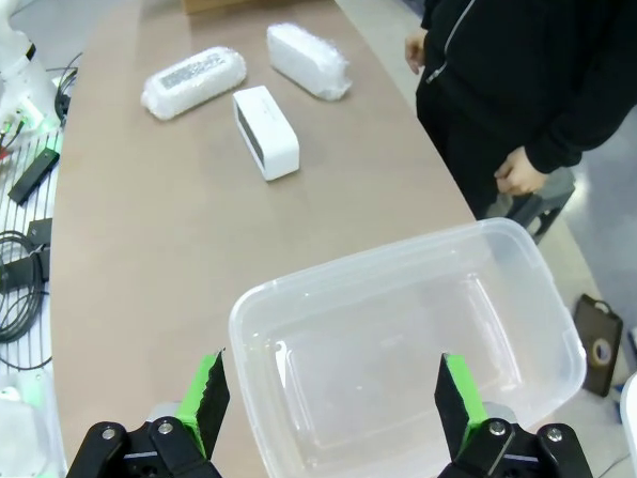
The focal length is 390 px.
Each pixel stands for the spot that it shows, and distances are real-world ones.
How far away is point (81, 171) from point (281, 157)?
33.7 centimetres

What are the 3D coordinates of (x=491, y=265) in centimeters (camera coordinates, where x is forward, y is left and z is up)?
(43.9, -21.0, -3.1)

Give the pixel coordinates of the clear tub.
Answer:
(397, 258)

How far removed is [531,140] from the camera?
23.75 inches

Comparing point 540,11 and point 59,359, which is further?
point 540,11

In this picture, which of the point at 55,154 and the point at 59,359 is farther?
the point at 55,154

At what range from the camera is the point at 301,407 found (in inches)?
15.39

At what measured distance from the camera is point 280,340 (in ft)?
1.386

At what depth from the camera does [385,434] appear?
0.378 m

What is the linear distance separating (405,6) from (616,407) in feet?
8.901

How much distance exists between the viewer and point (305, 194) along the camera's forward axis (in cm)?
52.0

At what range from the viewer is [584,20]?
15.82 inches

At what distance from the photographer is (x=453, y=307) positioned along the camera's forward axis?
1.466ft

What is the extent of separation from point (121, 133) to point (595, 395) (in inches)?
70.48

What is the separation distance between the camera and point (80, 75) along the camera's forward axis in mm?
662

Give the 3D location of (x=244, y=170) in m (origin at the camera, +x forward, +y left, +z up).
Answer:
(0.536, 0.105, 0.097)

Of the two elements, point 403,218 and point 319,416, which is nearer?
point 319,416

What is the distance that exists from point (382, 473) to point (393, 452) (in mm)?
32
